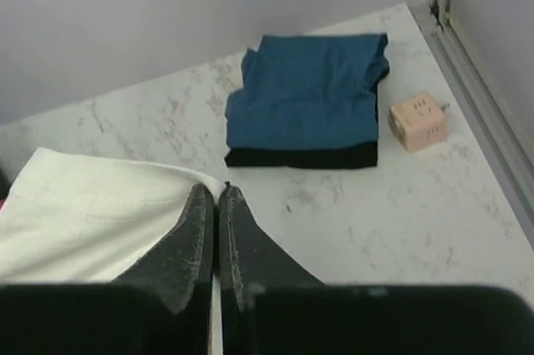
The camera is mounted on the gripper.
will need to grip the small tan cube near 419,120, how wide is it
[A] 7.0 centimeters
[B] 3.3 centimeters
-> [A]
Next: the cloth near 81,216 or the small tan cube near 419,120, which is closer to the camera?
[A] the cloth
[B] the small tan cube
-> [A]
Compute the depth of the table near 325,214 in camera coordinates.
[A] 67.3 centimeters
[B] 105.0 centimeters
-> [A]
